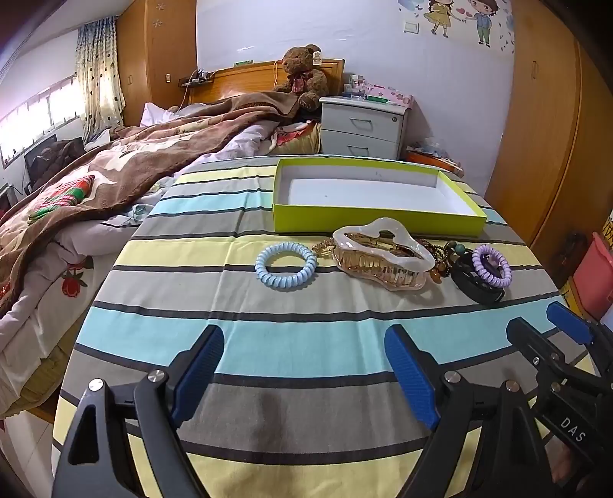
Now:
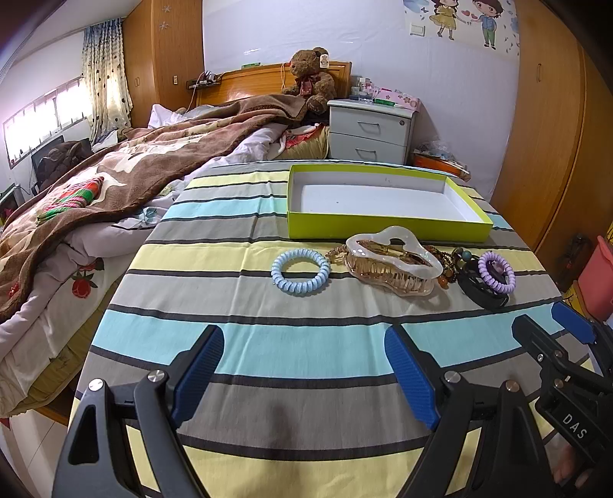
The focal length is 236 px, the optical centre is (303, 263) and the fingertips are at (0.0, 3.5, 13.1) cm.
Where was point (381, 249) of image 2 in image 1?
[369, 242]
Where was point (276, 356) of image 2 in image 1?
[258, 354]
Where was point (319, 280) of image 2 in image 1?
[304, 275]
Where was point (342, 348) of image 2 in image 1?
[329, 346]
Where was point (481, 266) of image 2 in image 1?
[475, 259]
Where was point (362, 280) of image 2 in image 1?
[350, 274]
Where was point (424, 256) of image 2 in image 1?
[415, 249]
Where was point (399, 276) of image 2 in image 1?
[389, 270]
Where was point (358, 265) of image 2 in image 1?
[345, 258]
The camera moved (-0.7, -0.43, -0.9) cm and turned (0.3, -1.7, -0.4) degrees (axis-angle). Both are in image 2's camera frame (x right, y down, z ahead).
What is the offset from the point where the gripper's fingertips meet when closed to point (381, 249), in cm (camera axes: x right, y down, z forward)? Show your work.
In image 1: (369, 242)
Lens distortion: small
Corrected for the turn = (369, 242) rotated by (-0.3, 1.7, 0.4) degrees = (377, 244)
Disparity in y = 244 − 249 = -5 px, too small to triangulate
Depth by eye ≈ 20.5 cm
Right of the camera ≈ 7.0 cm
Down from the camera ≈ -1.3 cm
From the fingertips = (right, down, depth) − fingertips = (7.0, -1.3, 20.5) − (0.0, 3.5, 13.1) = (7.0, -4.8, 7.4) cm
Between the fingers? no
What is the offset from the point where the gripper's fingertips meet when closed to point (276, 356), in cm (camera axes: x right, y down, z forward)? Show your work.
In image 1: (258, 354)
Lens distortion: small
Corrected for the turn = (258, 354) rotated by (-0.3, 1.7, 0.4) degrees = (264, 355)
Disparity in x = 264 − 276 = -12 px
Pixels from centre = 264 − 303 = -39 px
Depth = (focal length × move right − pixels from centre × move ahead) ÷ disparity = (236 × (-0.7) − (-39) × (-0.9)) ÷ (-12) = (-165.2 − 35.1) ÷ (-12) = -200.3 ÷ (-12) = 16.7 cm
Right of the camera ≈ -2.0 cm
Down from the camera ≈ 7.0 cm
From the fingertips = (right, down, depth) − fingertips = (-2.0, 7.0, 16.7) − (0.0, 3.5, 13.1) = (-2.0, 3.5, 3.6) cm
Between the fingers? no
